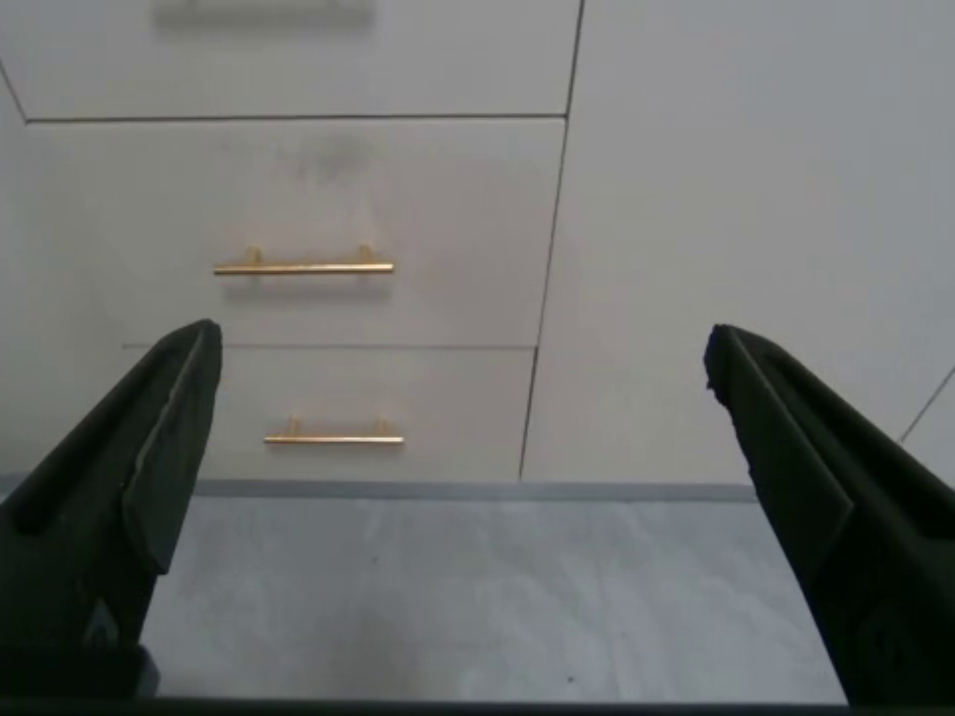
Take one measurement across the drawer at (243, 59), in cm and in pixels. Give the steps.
Physical size ~ 40.2 cm
Endpoints: (0, 59), (572, 59)
Size in pixels = 572 - 0 = 572 px
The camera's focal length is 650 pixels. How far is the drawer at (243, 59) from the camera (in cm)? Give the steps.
Distance from the camera = focal length * physical size / size in pixels = 650 * 40.2 / 572 = 45.7 cm
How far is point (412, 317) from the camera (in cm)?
61.6
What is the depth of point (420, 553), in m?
0.75
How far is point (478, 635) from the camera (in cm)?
68.8
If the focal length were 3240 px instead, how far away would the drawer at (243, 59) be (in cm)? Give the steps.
Distance from the camera = focal length * physical size / size in pixels = 3240 * 40.2 / 572 = 227.7 cm
